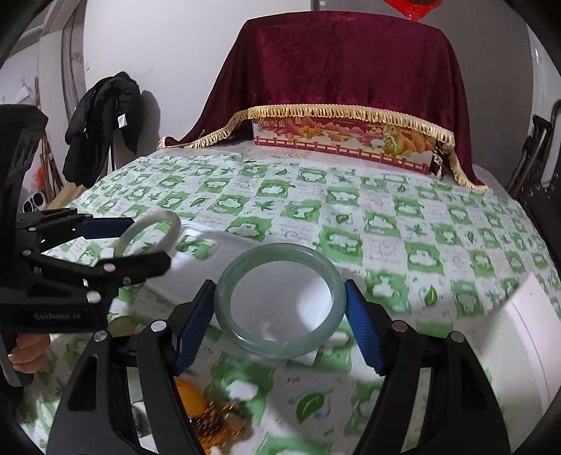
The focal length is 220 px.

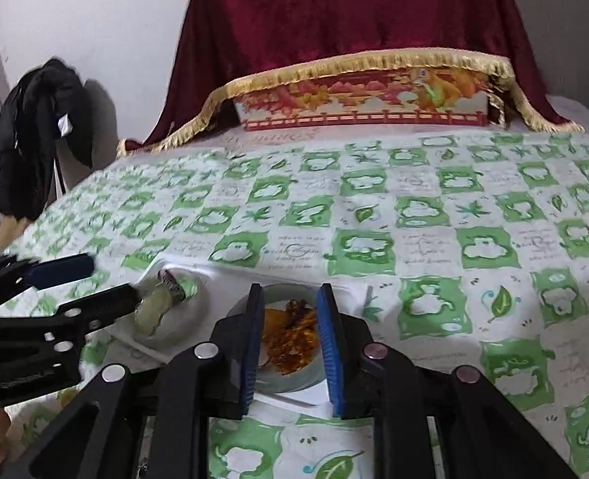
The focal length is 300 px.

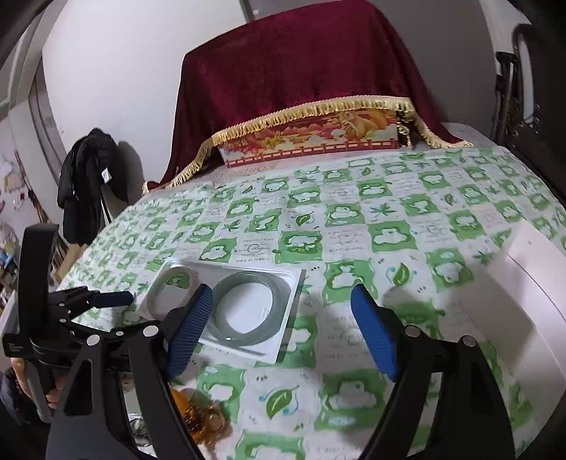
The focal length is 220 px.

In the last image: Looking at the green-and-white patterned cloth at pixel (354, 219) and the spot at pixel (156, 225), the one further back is the spot at pixel (156, 225).
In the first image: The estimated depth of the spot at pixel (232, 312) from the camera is 15 cm.
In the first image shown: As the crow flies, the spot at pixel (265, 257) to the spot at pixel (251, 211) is 12 cm.
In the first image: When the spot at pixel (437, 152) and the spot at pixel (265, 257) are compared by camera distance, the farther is the spot at pixel (437, 152).
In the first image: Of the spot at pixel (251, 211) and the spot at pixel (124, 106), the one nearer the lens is the spot at pixel (251, 211).
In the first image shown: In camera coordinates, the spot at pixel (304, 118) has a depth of 40 cm.
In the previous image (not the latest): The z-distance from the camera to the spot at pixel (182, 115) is 48 cm.
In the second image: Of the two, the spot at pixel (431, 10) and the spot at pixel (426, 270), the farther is the spot at pixel (431, 10).
